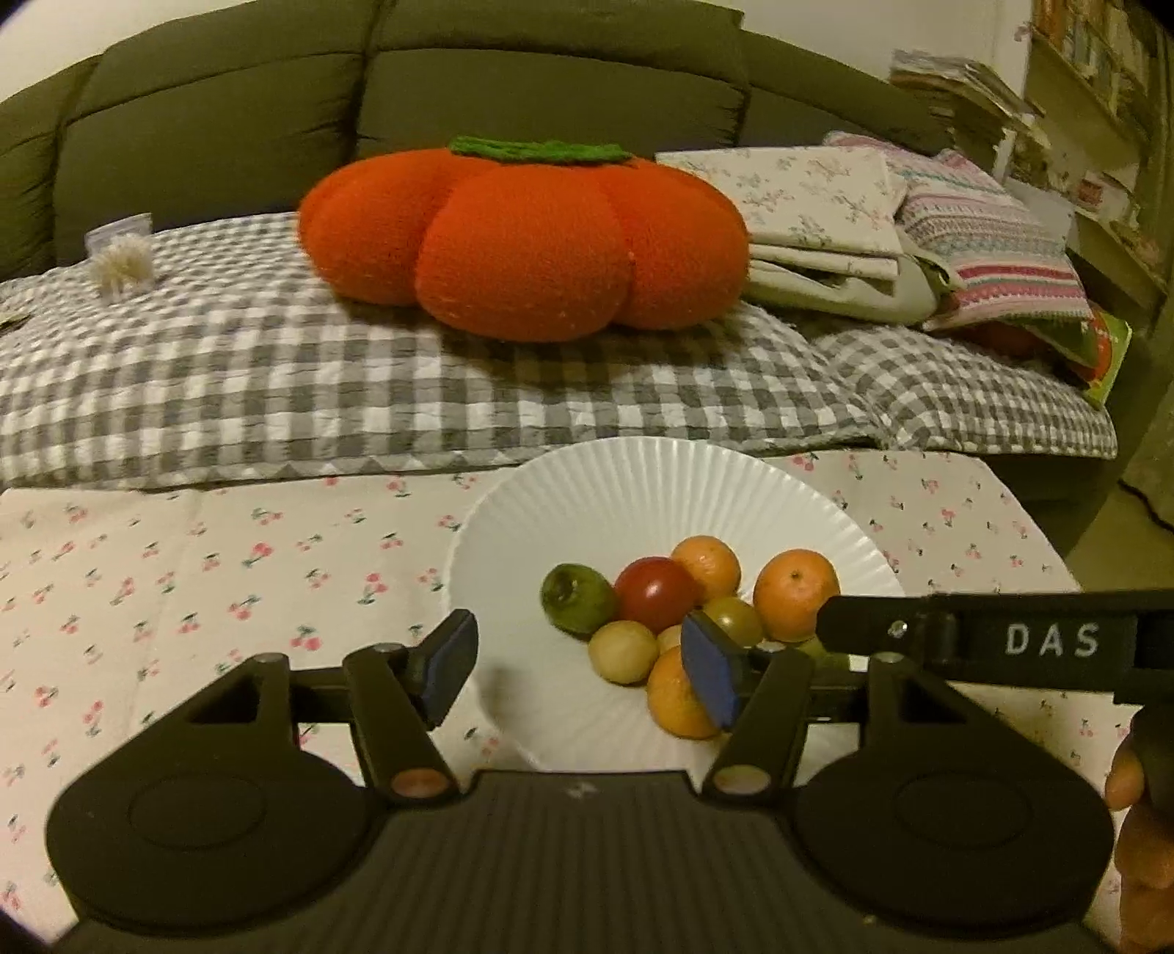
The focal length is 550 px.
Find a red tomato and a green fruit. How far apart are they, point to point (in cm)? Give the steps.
Red tomato: at (658, 591), depth ≈ 22.6 cm
Green fruit: at (577, 594), depth ≈ 21.2 cm
Difference across the image ≈ 3.4 cm
Depth difference = 22.6 - 21.2 = 1.4 cm
Distance = √(difference across the image² + depth difference²) = √(3.4² + 1.4²) = 3.7 cm
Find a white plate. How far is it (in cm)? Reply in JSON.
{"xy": [601, 505], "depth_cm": 27.6}
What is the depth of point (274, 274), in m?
0.38
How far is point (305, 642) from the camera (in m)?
0.22
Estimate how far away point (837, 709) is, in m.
0.09
